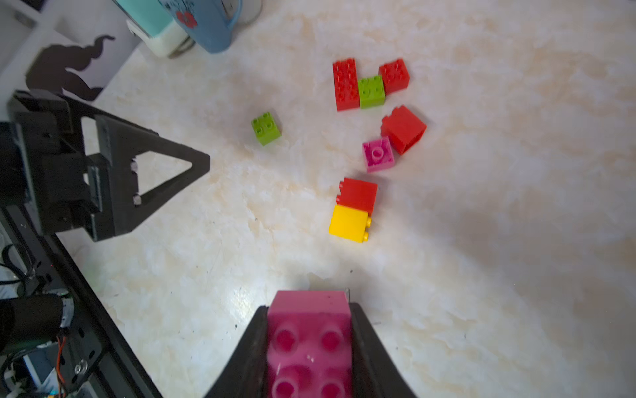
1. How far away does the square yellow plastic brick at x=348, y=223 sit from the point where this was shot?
248 mm
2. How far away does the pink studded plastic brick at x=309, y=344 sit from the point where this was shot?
77 mm
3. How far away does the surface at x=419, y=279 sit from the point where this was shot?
247 mm
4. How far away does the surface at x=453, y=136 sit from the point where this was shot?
277 mm
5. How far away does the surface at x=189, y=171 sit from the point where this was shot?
181 mm
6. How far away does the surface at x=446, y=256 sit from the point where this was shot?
247 mm
